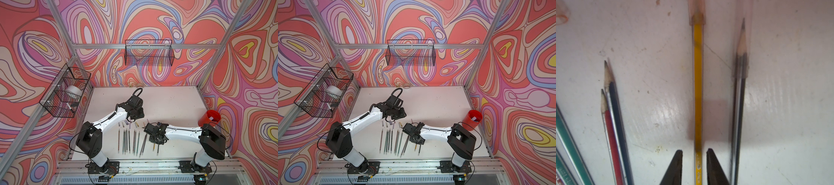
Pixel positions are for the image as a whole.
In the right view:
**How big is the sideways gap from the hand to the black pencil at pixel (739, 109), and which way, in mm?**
32 mm right

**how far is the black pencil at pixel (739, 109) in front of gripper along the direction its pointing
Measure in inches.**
Around 0.7 in

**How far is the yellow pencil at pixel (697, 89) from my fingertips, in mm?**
Around 47 mm

